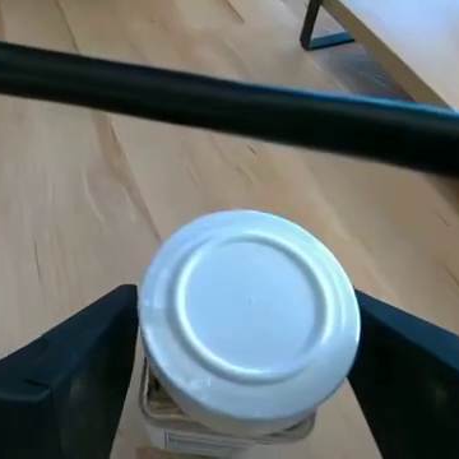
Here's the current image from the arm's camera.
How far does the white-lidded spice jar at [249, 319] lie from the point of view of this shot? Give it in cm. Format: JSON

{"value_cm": 8.1}

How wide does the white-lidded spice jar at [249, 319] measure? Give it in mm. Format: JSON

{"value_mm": 44}

